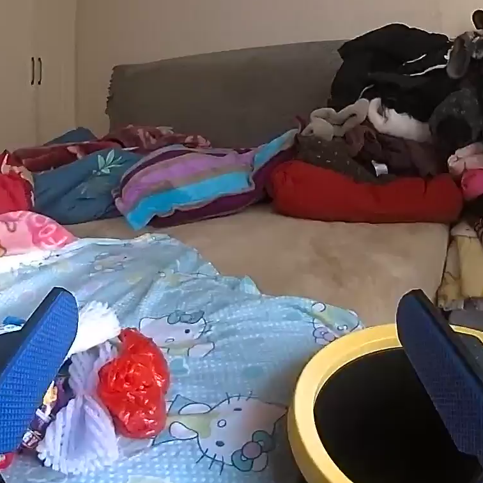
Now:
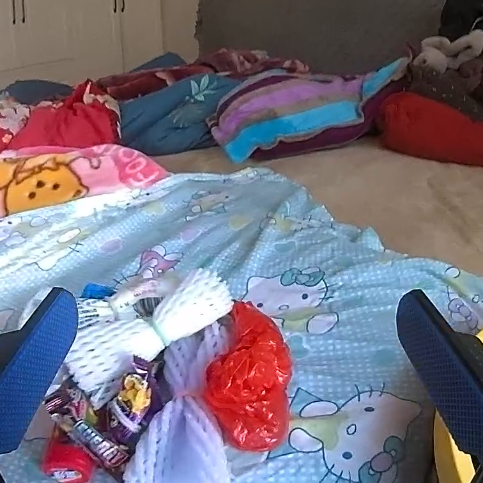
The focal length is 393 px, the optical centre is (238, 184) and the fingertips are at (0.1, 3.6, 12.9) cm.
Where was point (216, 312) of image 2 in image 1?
[107, 333]
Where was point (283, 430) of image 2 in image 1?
[160, 417]
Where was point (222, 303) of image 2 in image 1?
[111, 326]
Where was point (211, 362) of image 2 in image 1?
[101, 366]
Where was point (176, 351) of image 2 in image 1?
[77, 364]
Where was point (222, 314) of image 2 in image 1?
[112, 336]
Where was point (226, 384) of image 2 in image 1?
[112, 378]
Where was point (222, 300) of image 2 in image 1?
[111, 324]
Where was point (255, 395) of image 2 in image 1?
[134, 387]
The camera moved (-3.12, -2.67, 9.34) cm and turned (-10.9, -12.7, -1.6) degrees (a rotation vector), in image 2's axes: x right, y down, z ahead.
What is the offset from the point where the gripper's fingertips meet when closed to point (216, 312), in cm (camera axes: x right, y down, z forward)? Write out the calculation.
Same point in image 1: (107, 333)
Lens distortion: too large to triangulate
Depth by eye ≈ 28.6 cm
Right of the camera ≈ -1.6 cm
Down from the camera ≈ 9.6 cm
From the fingertips = (right, down, depth) - fingertips = (-1.6, 9.6, 28.6) - (0.1, 3.6, 12.9) = (-1.7, 6.0, 15.7) cm
Between the fingers? no
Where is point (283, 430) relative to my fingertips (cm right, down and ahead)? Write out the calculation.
Same point in image 1: (160, 417)
Lens distortion: large, but it mostly cancels out here
With the camera's turn undone = (160, 417) rotated by (10.9, 12.7, 1.6) degrees = (246, 321)
Parallax in y = 321 - 430 = -109 px
Pixels from centre = 321 - 184 = 137 px
Depth = (focal length · move down - pixels from centre · move ahead) / parallax = (393 · (-2.67) - 137 · 9.34) / (-109) = (-1049.31 - 1279.58) / (-109) = -2328.89 / (-109) = 21.4 cm
Right of the camera ≈ 2.9 cm
Down from the camera ≈ 15.7 cm
From the fingertips = (right, down, depth) - fingertips = (2.9, 15.7, 21.4) - (0.1, 3.6, 12.9) = (2.8, 12.1, 8.5) cm
Between the fingers? no
